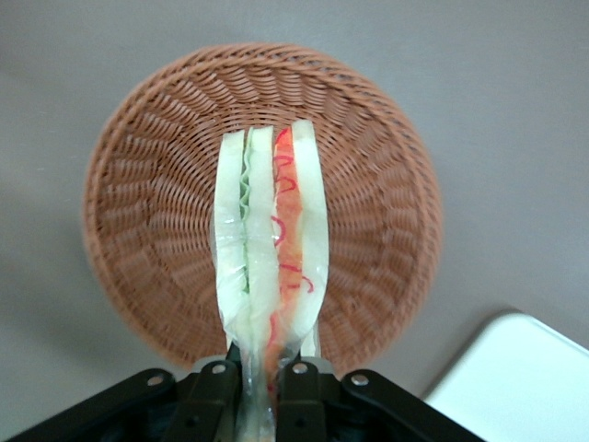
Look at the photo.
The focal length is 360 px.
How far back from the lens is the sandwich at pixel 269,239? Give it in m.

Roughly 0.138 metres

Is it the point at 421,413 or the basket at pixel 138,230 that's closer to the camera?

The point at 421,413

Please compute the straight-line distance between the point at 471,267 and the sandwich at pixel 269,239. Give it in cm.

Roughly 28.0 centimetres

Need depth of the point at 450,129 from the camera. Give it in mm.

Roughly 316 millimetres

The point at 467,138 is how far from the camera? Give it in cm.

Roughly 31.7 centimetres

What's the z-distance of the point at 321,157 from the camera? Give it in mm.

Roughly 308 millimetres

